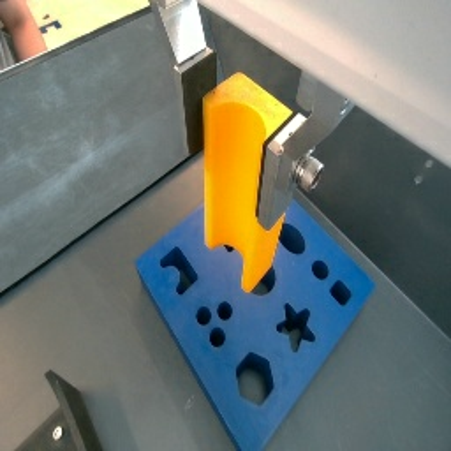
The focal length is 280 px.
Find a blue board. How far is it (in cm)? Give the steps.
Position in the image: (252, 356)
Edges: (189, 361), (334, 243)
Size in pixels = sqrt((334 - 189)^2 + (361 - 243)^2) = 187 px
Actual size: about 22.9 cm
Depth = focal length * actual size / size in pixels = 280 * 22.9 / 187 = 34.3 cm
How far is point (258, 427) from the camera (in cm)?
28.4
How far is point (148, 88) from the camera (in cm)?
49.3
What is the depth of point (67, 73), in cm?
43.8
